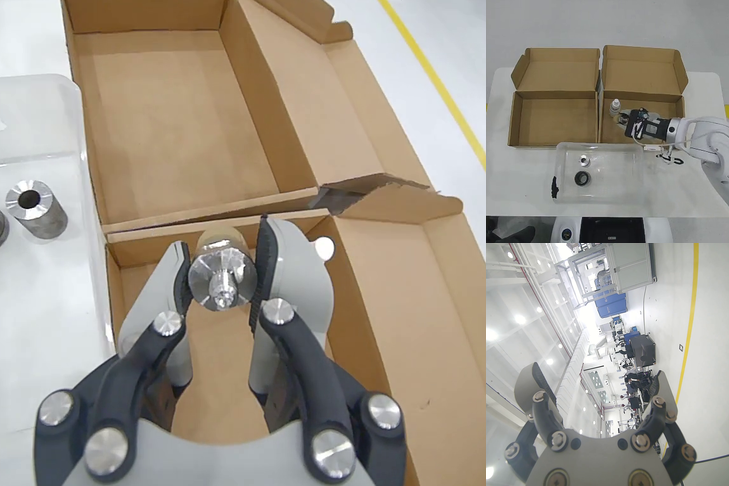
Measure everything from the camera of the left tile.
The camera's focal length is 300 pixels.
Please, the length of the small metal cylinder seen at <36, 210>?
A: 1.9 cm B: 5.8 cm C: 3.3 cm
B

Would you mind estimating how wide the small metal cylinder seen at <36, 210> is?
A: 6.3 cm B: 10.6 cm C: 3.7 cm
C

